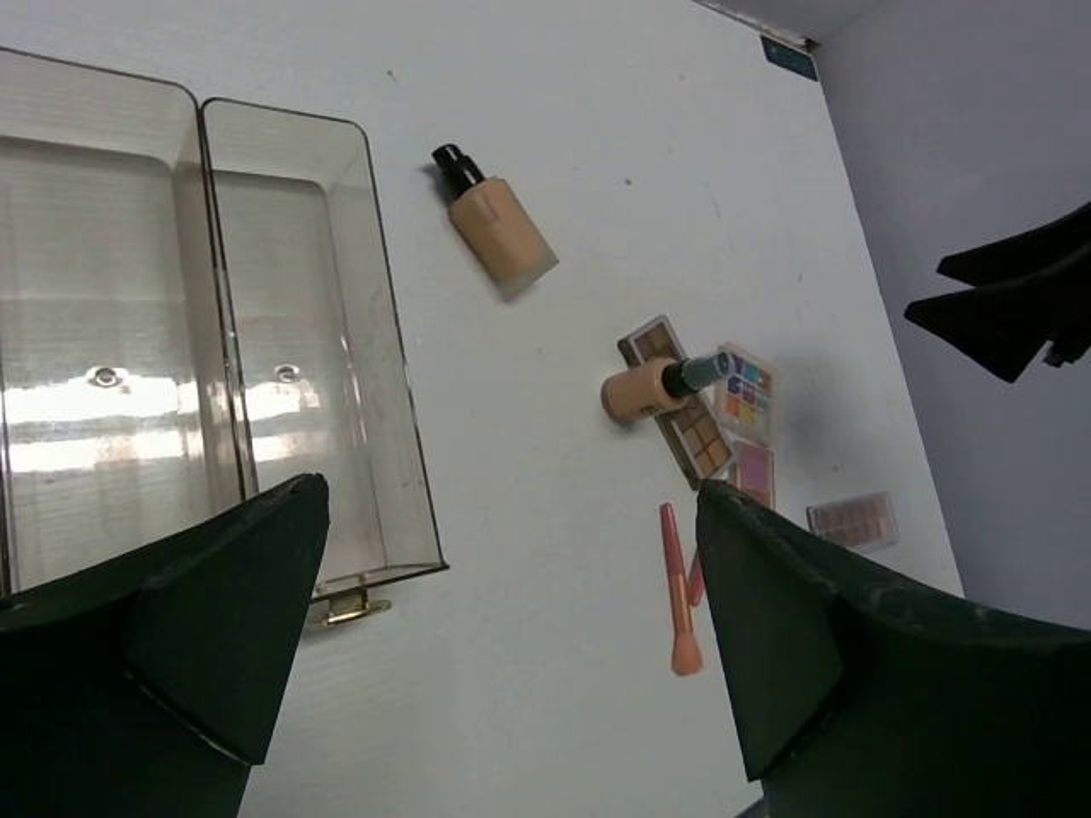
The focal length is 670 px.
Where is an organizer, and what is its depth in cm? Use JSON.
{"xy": [202, 353], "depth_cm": 32.3}
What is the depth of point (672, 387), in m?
0.430
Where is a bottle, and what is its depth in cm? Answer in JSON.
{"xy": [508, 246], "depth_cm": 41.6}
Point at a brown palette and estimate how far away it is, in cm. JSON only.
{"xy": [699, 443], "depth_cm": 51.4}
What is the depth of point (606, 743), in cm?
41.3
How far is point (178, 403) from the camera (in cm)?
31.2
